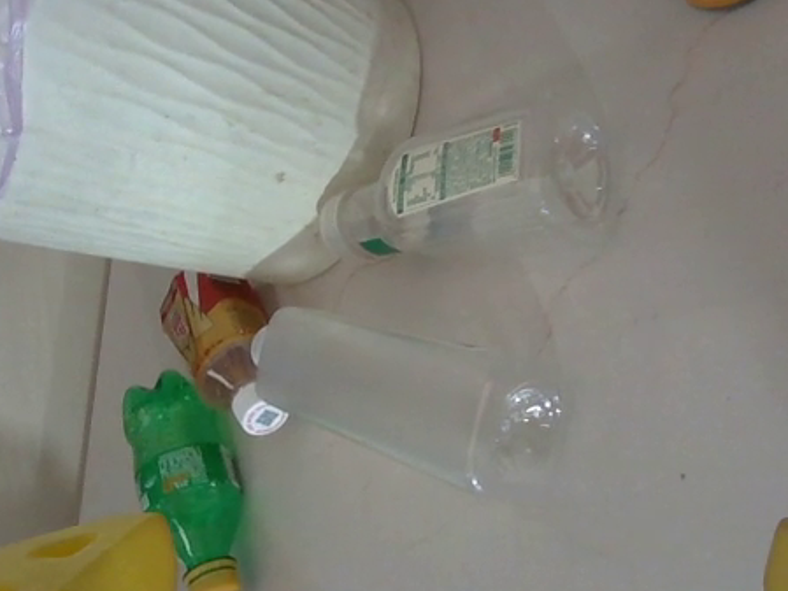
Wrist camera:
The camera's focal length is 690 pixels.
Prompt: Along the approach direction, how far is the green-white label near (451, 169) past the fingertips? Round it. Say it as you would aloud.
Response: nine inches

Prompt: quick check: the green bottle near (186, 472) left or right of the tool tip
Response: left

Prompt: Is the green bottle near (186, 472) still farther away than 20 inches along the line the tool tip is pointing?
Response: no

